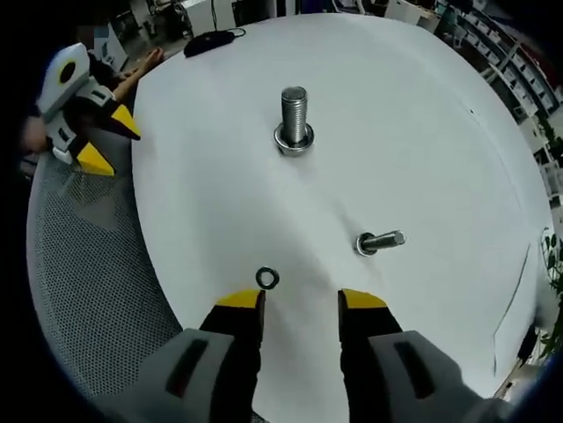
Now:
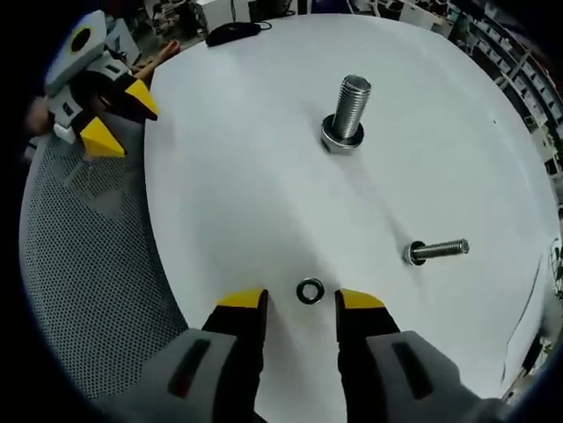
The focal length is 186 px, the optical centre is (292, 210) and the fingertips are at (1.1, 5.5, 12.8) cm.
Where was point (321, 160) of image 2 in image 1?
[276, 163]
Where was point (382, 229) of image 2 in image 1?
[332, 223]
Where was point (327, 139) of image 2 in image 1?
[279, 144]
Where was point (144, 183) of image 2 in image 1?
[134, 197]
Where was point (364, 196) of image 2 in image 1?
[315, 193]
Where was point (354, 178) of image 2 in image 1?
[306, 177]
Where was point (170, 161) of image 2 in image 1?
[153, 172]
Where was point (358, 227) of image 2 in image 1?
[309, 222]
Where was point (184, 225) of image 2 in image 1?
[168, 231]
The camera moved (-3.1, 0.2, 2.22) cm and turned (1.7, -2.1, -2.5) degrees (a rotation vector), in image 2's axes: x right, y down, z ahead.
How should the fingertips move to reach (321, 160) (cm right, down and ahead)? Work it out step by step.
In image 1: (276, 163)
Lens distortion: small
Corrected for the turn = (276, 163) rotated by (-1.7, 2.1, 2.5) degrees = (285, 168)
Parallax in x = 285 - 321 = -36 px
Pixels from centre = 285 - 292 = -7 px
Depth = (focal length * move right - pixels from centre * move ahead) / parallax = (186 * (-3.1) - (-7) * 2.22) / (-36) = (-576.6 - (-15.54)) / (-36) = -561.06 / (-36) = 15.6 cm
Right of the camera = (x - centre x) * depth / focal length = (321 - 292) * 15.6 / 186 = 2.4 cm
Down from the camera = (y - centre y) * depth / focal length = (160 - 210) * 15.6 / 186 = -4.2 cm
Offset = (right, down, depth) - fingertips = (2.4, -4.2, 15.6) - (1.1, 5.5, 12.8) = (1.3, -9.7, 2.8) cm
Would the fingertips close on that exact spot? no
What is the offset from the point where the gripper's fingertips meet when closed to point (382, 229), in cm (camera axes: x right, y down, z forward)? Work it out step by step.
In image 1: (332, 223)
Lens distortion: too large to triangulate
Estimated depth ≈ 13.5 cm
Right of the camera ≈ 7.1 cm
Down from the camera ≈ 1.5 cm
Offset = (right, down, depth) - fingertips = (7.1, 1.5, 13.5) - (1.1, 5.5, 12.8) = (6.0, -4.0, 0.7) cm
Would the fingertips close on that exact spot? no
